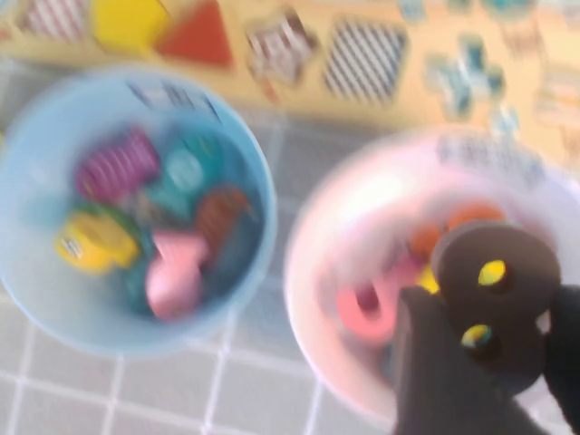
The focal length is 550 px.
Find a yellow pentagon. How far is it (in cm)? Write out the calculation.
Position in the image: (125, 24)
Edge pixels: (92, 25), (167, 25)
Span in the image = 167 − 92 = 75 px
Actual span ≈ 3.7 cm
Depth = focal length × actual span / span in the image = 550 × 3.7 / 75 = 27.1 cm
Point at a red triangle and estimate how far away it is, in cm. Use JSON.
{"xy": [198, 38], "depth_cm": 25.8}
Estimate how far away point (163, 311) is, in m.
0.236
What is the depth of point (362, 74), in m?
0.250
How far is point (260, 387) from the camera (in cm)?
25.7
